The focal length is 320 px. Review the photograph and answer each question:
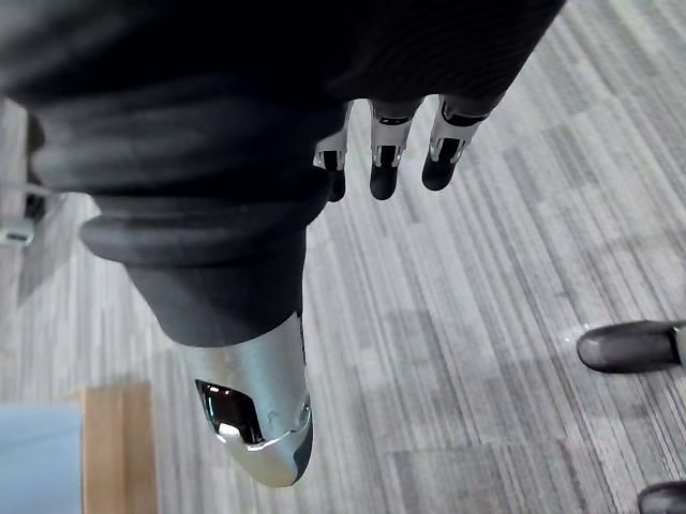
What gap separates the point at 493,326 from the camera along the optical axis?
0.575 metres

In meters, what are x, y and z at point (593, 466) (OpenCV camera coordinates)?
(0.383, 0.293, 0.478)

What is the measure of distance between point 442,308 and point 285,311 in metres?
0.599

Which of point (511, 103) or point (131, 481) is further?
point (131, 481)

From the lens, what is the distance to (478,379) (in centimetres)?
57.4

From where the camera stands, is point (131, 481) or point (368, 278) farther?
point (131, 481)

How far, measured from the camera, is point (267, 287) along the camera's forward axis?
0.203 ft

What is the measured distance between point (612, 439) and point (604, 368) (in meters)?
0.103

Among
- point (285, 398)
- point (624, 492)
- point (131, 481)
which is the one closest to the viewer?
point (285, 398)

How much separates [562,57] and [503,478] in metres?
0.742

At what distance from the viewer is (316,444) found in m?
0.726

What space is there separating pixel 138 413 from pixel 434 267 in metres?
1.027

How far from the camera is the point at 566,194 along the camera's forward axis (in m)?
0.551

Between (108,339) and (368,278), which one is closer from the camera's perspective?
(368,278)

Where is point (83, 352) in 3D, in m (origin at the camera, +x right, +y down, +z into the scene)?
(-1.080, 0.358, 1.392)

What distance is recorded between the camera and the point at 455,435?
1.907 feet

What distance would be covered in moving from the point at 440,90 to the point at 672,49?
0.764 metres

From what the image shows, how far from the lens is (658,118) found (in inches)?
19.96

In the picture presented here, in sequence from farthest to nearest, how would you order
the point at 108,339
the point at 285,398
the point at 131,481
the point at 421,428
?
1. the point at 108,339
2. the point at 131,481
3. the point at 421,428
4. the point at 285,398

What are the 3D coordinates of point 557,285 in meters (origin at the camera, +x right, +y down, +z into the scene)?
(0.367, 0.026, 0.537)

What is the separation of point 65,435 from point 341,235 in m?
0.935

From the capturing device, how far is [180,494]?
3.119 feet

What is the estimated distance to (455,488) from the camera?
568mm
